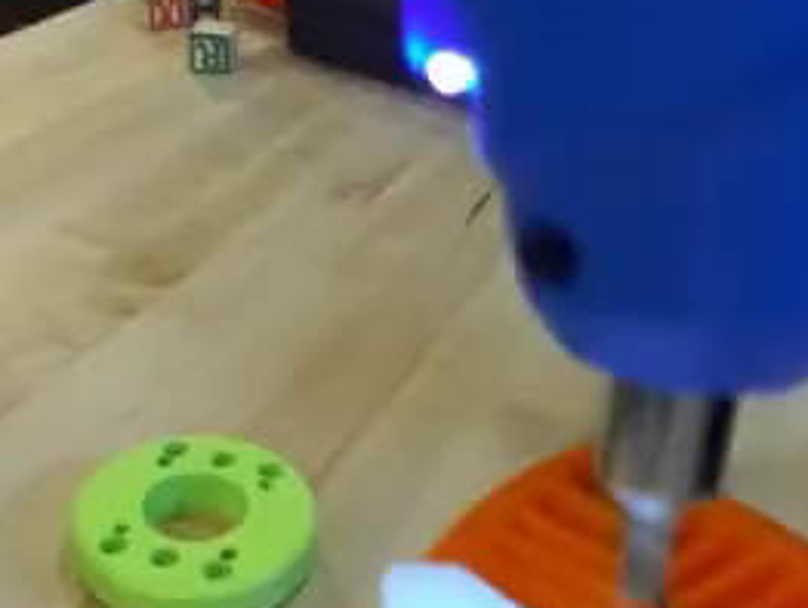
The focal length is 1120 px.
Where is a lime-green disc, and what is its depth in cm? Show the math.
Pixel: (195, 507)
Edges: (72, 532), (313, 532)
Apparent size = 313 - 72 = 241 px
True size: about 8.4 cm
Depth = focal length * true size / apparent size = 1120 * 8.4 / 241 = 39.0 cm
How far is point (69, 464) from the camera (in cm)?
45.2
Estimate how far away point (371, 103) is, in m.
0.797
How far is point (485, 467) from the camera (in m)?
0.467
